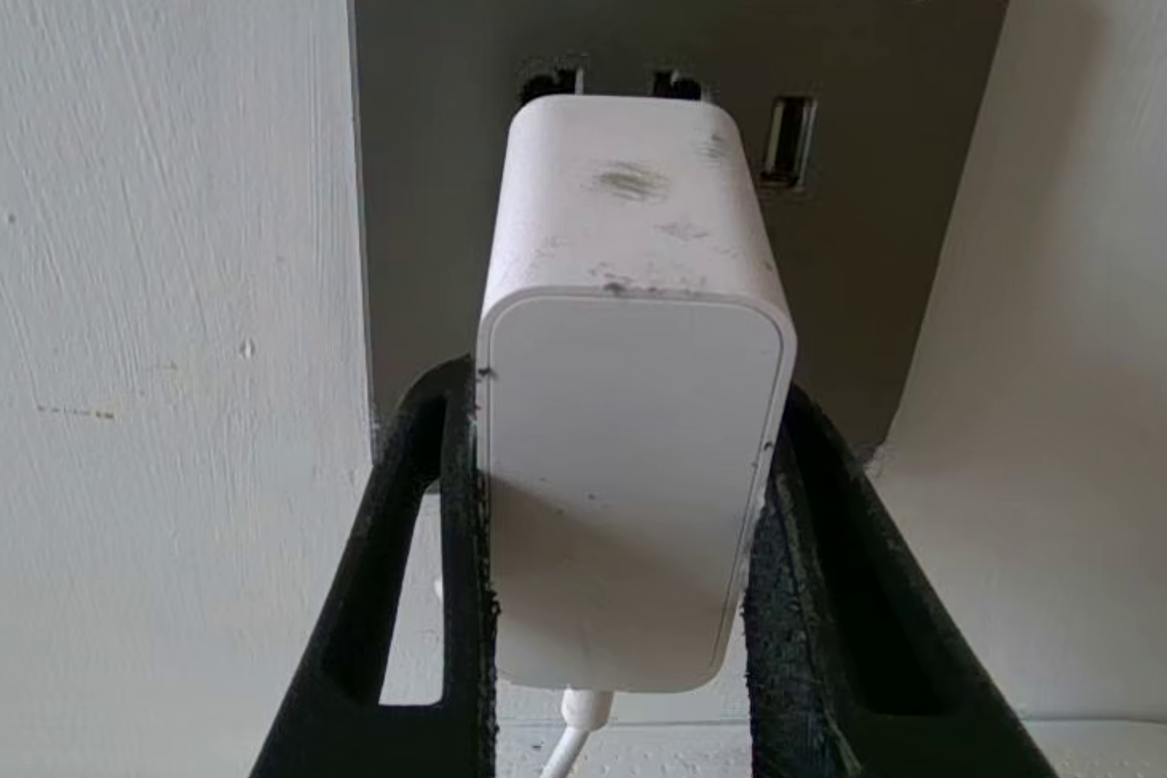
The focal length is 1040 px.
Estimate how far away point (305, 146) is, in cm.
15.5
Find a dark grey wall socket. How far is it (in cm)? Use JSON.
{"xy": [803, 21], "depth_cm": 13.9}
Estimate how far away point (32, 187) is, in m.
0.16
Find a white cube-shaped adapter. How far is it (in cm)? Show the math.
Location: (632, 352)
Edge pixels: (477, 386), (785, 402)
Size in pixels = √((785 - 477)² + (402 - 386)²) = 308 px
Physical size ≈ 3.0 cm
Depth = focal length · physical size / size in pixels = 1040 · 3.0 / 308 = 10.1 cm
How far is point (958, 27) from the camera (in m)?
0.14
